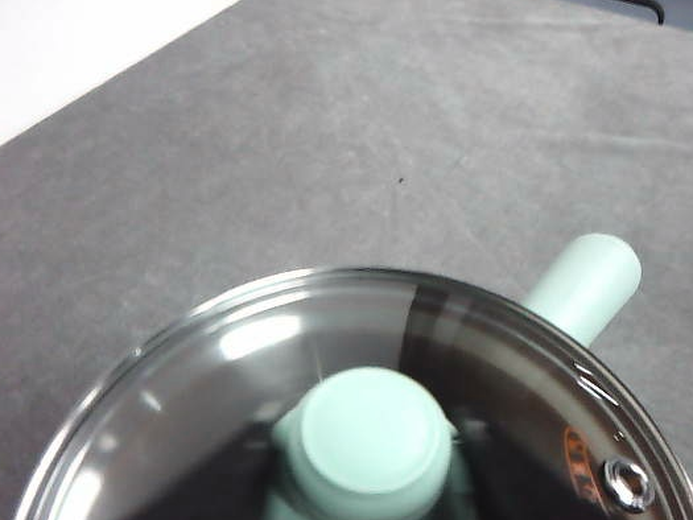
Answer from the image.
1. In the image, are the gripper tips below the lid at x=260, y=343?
Yes
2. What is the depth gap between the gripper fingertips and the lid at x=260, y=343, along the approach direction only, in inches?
Around 2.0 in
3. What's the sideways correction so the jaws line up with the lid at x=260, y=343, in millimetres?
32 mm left
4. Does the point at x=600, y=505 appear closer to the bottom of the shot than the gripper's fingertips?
Yes
